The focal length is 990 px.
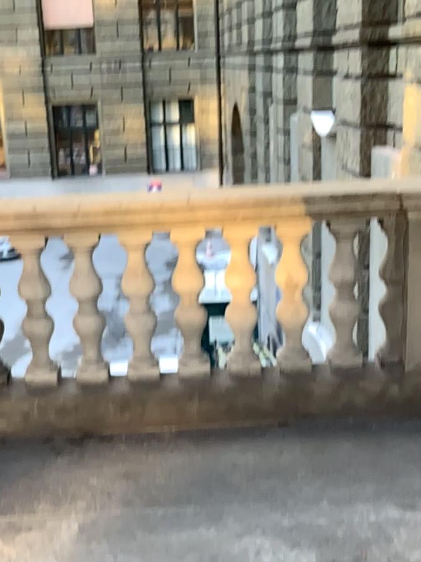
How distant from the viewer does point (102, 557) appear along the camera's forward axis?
10.4 feet

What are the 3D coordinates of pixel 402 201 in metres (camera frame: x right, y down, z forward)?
(0.78, -0.32, 4.08)

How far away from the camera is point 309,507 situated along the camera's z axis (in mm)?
3503

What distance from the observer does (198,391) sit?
14.0 ft

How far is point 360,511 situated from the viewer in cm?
344

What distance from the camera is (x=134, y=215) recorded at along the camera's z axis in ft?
13.8

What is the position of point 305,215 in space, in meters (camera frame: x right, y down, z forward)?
(0.39, -0.27, 4.17)

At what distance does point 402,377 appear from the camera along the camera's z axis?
14.1ft

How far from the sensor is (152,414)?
4256 millimetres

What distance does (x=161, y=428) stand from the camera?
13.9 ft

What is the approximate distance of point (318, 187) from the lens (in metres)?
4.18
